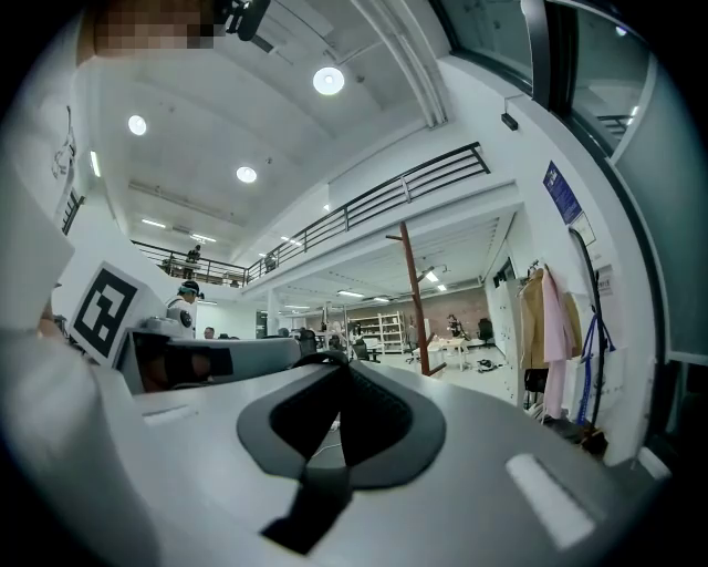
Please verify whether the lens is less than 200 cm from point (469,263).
no
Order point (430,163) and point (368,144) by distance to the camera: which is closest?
Closer: point (430,163)
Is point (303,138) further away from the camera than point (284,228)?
no
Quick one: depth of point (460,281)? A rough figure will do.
Roughly 586 cm from the viewpoint.
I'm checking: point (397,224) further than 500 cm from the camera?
no
